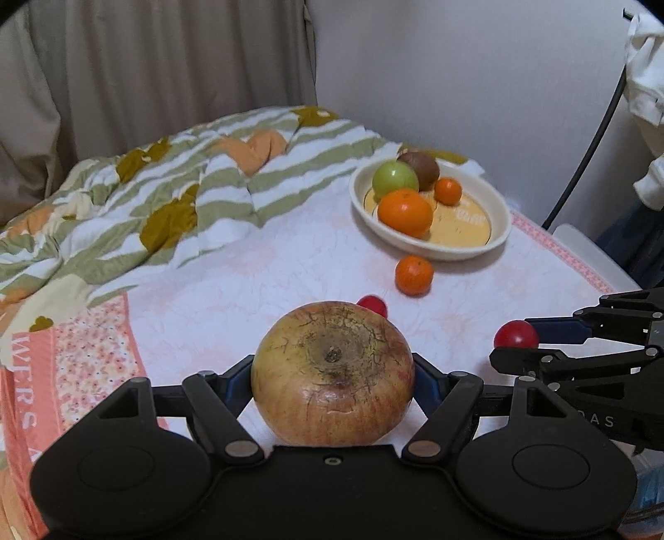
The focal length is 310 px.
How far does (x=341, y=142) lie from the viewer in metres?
0.86

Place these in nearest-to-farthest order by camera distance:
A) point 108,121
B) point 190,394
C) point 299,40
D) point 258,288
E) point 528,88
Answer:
point 190,394
point 258,288
point 528,88
point 108,121
point 299,40

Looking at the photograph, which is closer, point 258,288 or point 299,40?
point 258,288

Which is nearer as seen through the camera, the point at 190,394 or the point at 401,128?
the point at 190,394

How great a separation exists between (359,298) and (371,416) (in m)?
0.18

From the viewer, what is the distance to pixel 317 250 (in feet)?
1.05

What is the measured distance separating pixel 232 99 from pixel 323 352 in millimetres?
1442

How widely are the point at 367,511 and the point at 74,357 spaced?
0.33m

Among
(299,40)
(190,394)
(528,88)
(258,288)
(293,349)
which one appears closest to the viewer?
(190,394)

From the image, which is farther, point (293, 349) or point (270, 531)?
point (293, 349)

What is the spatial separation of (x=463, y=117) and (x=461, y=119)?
12 millimetres

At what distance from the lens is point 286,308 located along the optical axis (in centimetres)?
27.2

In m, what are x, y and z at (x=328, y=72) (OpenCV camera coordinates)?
(-0.020, -0.942, 1.099)

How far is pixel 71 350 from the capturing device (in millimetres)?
235

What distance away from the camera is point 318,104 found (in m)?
1.27

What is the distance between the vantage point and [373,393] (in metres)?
0.11

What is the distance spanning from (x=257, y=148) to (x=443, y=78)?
0.62 m

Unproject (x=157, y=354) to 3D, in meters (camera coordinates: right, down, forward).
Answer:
(-0.154, 0.056, 0.238)

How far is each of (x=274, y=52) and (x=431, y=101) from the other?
78.9cm

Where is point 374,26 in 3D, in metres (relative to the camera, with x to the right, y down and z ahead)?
(0.149, -0.927, 0.789)

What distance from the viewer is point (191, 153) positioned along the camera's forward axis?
0.84 meters

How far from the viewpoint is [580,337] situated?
0.15 m

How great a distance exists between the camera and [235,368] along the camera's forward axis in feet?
0.41
